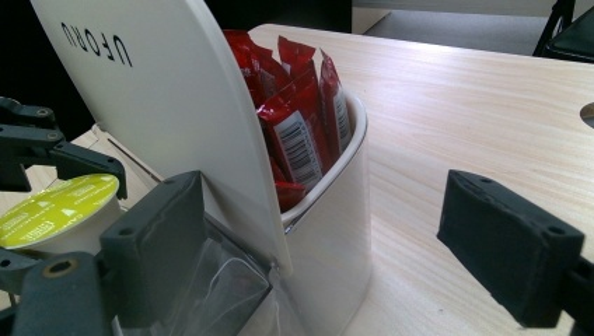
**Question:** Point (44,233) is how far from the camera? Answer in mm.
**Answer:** It's roughly 128 millimetres from the lens.

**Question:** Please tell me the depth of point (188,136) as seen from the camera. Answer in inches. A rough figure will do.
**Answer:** I'd estimate 4 inches.

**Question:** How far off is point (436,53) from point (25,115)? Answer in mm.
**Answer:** I'd say 421 millimetres.

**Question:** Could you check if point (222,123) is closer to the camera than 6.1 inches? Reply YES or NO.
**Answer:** YES.

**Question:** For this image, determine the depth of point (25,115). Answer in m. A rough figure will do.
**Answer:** The depth is 0.17 metres.

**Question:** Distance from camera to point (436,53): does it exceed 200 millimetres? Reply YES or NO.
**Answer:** YES.

